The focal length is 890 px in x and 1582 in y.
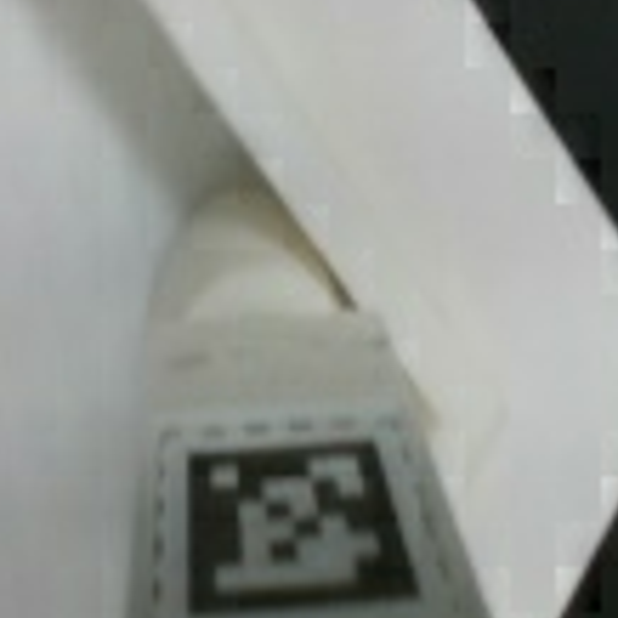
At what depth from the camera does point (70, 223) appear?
144 mm

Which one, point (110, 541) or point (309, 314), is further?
point (110, 541)

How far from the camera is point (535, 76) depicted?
153 millimetres

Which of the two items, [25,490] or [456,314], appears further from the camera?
[25,490]

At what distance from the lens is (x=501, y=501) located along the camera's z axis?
0.434 ft

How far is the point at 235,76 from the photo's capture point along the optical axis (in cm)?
11.7

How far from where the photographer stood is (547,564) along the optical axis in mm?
134

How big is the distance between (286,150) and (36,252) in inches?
1.91

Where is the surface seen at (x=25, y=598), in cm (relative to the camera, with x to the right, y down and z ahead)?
(-5.0, 2.9, 15.4)

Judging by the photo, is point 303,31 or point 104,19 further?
point 104,19

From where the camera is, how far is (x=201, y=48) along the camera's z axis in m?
0.116

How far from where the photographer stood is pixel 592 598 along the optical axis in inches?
6.73

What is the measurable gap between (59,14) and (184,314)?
35 millimetres

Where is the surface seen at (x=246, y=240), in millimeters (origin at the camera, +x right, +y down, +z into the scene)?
(-9, -6, 135)

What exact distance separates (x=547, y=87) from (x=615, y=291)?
0.031 metres

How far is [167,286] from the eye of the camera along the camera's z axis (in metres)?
0.140

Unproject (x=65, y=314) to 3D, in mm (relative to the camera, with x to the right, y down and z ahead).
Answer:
(-41, 0, 147)

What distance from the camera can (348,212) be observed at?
0.122 meters

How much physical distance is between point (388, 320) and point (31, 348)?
6.1 centimetres
